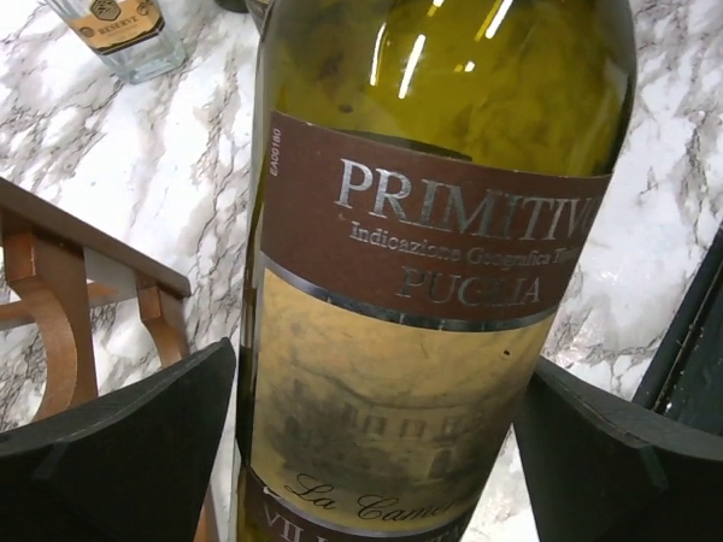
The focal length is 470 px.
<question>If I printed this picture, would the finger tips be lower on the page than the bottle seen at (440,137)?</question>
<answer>yes</answer>
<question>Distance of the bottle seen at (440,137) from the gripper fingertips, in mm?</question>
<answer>90 mm</answer>
